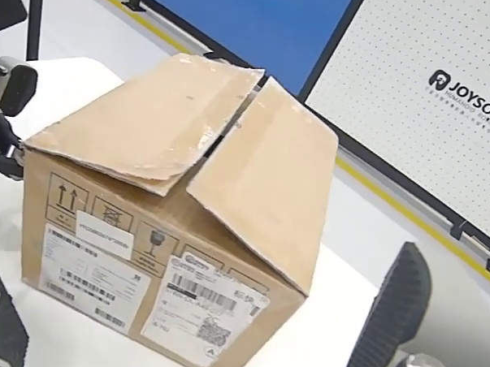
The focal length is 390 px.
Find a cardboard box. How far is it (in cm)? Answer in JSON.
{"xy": [176, 203], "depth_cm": 29.8}
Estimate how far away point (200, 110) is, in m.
0.38
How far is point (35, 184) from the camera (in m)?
0.30
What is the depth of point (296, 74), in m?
2.35
